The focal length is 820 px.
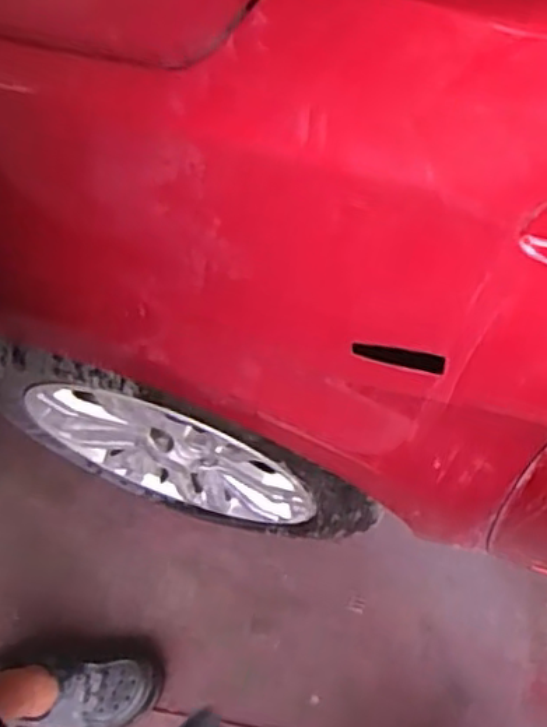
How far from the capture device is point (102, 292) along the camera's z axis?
28.39 inches

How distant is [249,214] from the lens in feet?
1.939

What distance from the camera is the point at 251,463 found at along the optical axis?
1018 millimetres

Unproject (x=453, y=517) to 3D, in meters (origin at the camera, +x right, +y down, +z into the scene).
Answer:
(0.190, 0.164, 0.848)

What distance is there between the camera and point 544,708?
1277 millimetres

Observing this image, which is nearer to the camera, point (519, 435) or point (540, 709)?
point (519, 435)

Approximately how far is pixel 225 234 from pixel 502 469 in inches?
12.67

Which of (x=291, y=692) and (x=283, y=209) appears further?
(x=291, y=692)

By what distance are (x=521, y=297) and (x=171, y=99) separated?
0.866 ft

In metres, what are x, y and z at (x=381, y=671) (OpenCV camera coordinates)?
(0.180, 0.514, 1.308)

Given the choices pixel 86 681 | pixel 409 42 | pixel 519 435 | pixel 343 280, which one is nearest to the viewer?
pixel 409 42

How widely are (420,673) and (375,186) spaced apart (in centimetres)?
100.5

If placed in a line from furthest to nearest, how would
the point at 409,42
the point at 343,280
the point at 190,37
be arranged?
1. the point at 343,280
2. the point at 190,37
3. the point at 409,42

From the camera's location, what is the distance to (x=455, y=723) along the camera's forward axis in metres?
1.263

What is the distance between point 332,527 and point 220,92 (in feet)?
2.301

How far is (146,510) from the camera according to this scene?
141.2 cm

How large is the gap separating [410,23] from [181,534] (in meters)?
1.056

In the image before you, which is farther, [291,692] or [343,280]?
[291,692]

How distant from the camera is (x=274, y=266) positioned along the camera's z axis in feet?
2.037

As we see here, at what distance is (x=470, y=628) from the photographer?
134.0cm

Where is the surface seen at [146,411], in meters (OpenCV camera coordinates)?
(-0.151, 0.060, 0.976)

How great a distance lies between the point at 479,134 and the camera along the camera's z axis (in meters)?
0.499

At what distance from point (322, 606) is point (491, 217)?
0.974 m
